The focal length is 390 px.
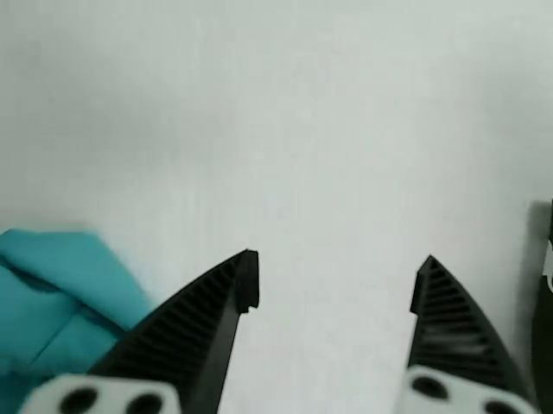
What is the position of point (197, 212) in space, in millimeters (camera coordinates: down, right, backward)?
(5, -50, -247)

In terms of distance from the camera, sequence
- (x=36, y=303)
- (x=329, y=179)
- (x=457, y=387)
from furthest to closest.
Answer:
(x=329, y=179) > (x=36, y=303) > (x=457, y=387)

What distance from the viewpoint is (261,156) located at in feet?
0.796

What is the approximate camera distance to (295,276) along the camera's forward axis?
0.247 meters

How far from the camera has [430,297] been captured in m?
0.102

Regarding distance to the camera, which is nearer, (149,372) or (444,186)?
(149,372)

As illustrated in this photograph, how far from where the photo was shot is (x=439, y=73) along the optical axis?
235mm

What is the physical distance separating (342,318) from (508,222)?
0.117 metres

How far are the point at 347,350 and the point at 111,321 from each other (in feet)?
0.469

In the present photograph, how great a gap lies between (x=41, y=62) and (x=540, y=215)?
32.2 cm

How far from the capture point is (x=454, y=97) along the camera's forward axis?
0.773 feet

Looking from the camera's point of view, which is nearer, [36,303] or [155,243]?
[36,303]

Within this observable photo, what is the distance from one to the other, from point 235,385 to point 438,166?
18.8 centimetres

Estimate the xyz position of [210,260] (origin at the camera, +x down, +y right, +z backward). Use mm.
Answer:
(35, -42, -248)

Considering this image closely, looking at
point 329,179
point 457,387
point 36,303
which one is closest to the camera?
point 457,387

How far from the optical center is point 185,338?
3.63 inches

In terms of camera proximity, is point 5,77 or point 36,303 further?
point 5,77

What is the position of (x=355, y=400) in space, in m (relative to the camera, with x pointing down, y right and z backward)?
(0.125, 0.050, -0.250)

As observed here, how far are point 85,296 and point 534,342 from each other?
26.9cm

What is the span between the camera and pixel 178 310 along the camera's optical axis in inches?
3.97

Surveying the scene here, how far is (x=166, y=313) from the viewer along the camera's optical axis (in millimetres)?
99

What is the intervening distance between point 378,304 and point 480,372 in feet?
0.559

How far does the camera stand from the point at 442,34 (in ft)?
0.767
